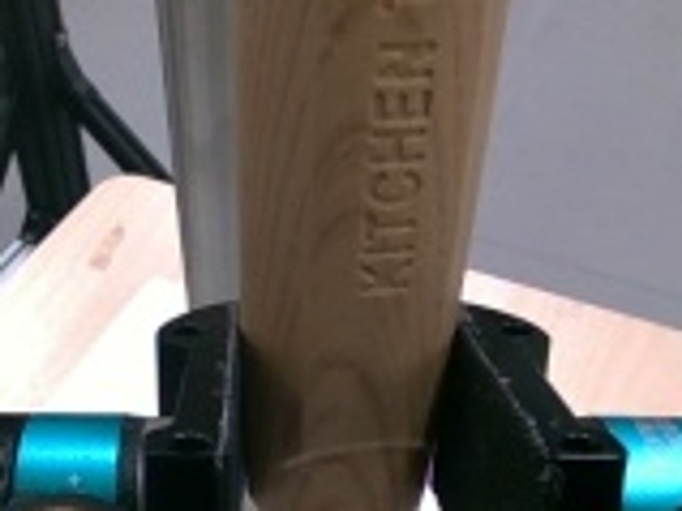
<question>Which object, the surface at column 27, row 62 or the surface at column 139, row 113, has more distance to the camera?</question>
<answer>surface at column 139, row 113</answer>
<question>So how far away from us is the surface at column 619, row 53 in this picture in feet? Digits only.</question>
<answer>6.6</answer>
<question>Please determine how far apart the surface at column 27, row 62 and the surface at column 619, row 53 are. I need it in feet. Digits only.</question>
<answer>4.2</answer>
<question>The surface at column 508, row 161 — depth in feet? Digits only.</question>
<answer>5.7</answer>
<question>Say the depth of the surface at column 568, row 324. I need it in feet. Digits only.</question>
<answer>1.8</answer>
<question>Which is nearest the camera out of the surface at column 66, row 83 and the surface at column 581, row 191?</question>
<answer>surface at column 66, row 83</answer>
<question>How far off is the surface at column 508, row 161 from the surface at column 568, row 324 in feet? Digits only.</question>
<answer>4.0</answer>
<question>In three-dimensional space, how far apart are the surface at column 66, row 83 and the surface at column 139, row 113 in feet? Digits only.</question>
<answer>1.6</answer>
